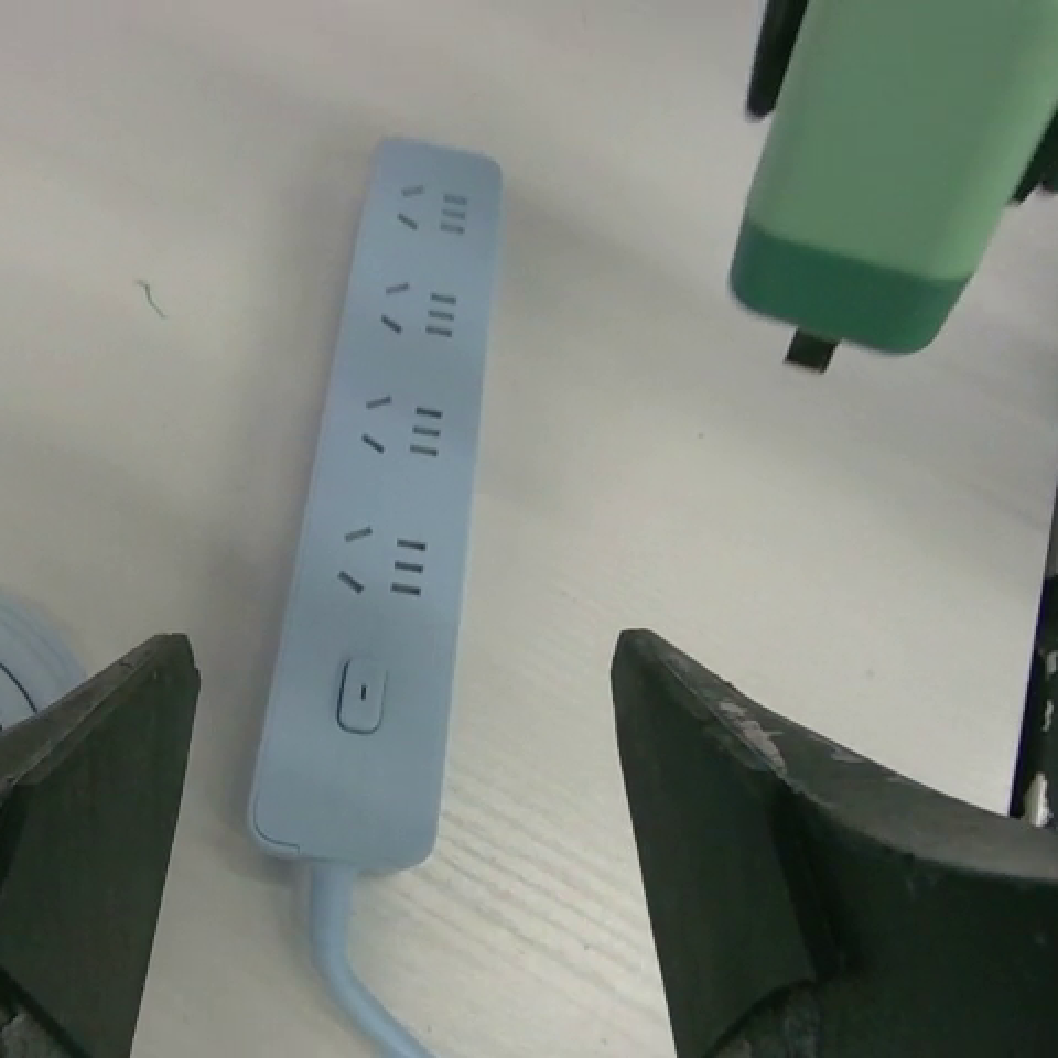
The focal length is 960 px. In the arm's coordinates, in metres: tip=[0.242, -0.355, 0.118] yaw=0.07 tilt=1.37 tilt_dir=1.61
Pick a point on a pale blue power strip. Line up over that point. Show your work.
Pale blue power strip: at (351, 748)
Where the gripper would land: (349, 776)
Error right in the image ≈ 0.000 m
Error up in the image ≈ 0.006 m
Image right, in the arm's axes = (cos(yaw), sin(yaw)) = (cos(0.07), sin(0.07)) = (0.998, 0.070)
Image up, in the arm's axes = (-sin(yaw), cos(yaw)) = (-0.070, 0.998)
Move = error right * image right + error up * image up = 0.000 * (0.998, 0.070) + 0.006 * (-0.070, 0.998) = (0.000, 0.006) m
New position = tip + move = (0.242, -0.355) + (0.000, 0.006) = (0.242, -0.349) m
Length of the move = sqrt(0.000^2 + 0.006^2) = 0.006 m
Already lined up (within 0.02 m)? 0.006 < 0.02, so yes
